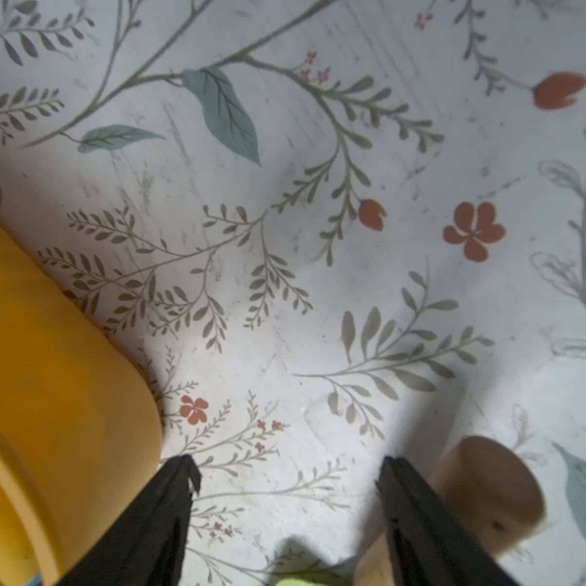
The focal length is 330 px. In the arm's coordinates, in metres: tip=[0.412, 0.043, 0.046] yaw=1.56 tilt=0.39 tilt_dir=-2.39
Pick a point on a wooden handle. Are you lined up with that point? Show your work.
Wooden handle: pixel (485, 483)
Spot straight below the gripper: (318, 404)
Gap right in the image ≈ 0.050 m
Gap up in the image ≈ 0.007 m (as if seen from straight overhead; perspective puts the point's pixel below the landing spot)
Image right, in the arm's axes = (cos(yaw), sin(yaw)) = (cos(1.56), sin(1.56)) = (0.011, 1.000)
Image up, in the arm's axes = (-sin(yaw), cos(yaw)) = (-1.000, 0.011)
Move = gap right × image right + gap up × image up = 0.050 × (0.011, 1.000) + 0.007 × (-1.000, 0.011) = (-0.006, 0.050) m
Goal = tip + move = (0.412, 0.043) + (-0.006, 0.050) = (0.406, 0.093) m
Distance to move = √((-0.006)² + 0.050²) = 0.050 m
Lined up (within 0.02 m)? 0.050 ≥ 0.02, so no
